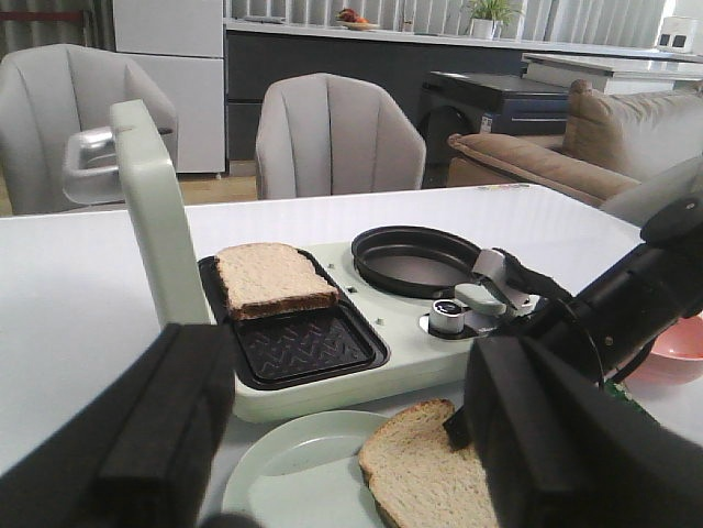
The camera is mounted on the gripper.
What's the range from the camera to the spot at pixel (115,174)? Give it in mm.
346 mm
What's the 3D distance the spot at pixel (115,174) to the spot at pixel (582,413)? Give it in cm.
33.1 cm
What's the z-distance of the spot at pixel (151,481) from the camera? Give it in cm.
7.0 cm
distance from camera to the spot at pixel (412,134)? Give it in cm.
146.6 cm
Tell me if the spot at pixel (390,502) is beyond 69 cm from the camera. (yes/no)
no
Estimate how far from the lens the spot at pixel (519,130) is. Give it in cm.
216.4 cm
